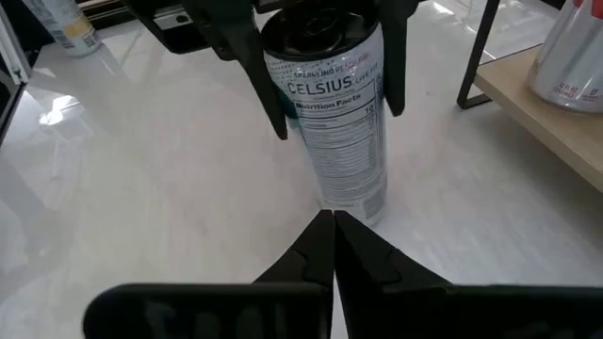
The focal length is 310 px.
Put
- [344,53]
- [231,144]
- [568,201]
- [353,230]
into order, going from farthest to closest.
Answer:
1. [231,144]
2. [568,201]
3. [344,53]
4. [353,230]

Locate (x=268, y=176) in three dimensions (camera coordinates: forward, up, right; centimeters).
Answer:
(29.0, -0.4, -3.5)

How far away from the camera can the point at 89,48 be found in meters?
0.479

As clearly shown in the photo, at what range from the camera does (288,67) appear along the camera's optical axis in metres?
0.130

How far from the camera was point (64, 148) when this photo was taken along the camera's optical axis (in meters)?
0.355

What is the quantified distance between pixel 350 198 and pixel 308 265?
0.456 ft

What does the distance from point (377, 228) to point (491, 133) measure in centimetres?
15.2

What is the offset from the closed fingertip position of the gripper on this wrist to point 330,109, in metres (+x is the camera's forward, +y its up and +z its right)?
(0.034, 0.048, 0.001)

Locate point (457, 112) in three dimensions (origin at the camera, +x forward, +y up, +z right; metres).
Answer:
(0.310, 0.060, 0.154)

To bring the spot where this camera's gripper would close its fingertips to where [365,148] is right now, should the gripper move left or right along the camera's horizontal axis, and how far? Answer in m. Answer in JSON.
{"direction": "right", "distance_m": 0.022}

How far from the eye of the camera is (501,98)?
258mm

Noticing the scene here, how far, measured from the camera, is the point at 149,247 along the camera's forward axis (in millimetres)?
255

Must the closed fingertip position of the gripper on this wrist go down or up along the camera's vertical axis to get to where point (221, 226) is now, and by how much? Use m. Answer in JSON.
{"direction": "down", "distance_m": 0.028}

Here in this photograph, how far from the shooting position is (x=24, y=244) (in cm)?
27.7

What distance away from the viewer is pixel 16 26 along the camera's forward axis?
49.1 centimetres

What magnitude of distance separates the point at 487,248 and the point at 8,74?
0.688 meters

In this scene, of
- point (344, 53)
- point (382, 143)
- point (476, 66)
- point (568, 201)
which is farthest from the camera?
point (476, 66)

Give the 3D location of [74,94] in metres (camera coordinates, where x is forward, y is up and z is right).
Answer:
(0.423, 0.108, -0.323)

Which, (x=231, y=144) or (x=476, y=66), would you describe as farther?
(x=231, y=144)

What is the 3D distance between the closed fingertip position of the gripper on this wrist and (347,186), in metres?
0.084

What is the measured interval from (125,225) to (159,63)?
0.273 m

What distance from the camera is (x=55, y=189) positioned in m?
0.316

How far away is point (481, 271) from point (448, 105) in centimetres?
17.7

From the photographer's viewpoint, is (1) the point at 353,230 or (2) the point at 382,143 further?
(2) the point at 382,143

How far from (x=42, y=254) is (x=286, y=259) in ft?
1.004

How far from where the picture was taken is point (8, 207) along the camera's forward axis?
1.011 ft

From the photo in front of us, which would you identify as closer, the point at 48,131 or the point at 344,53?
the point at 344,53
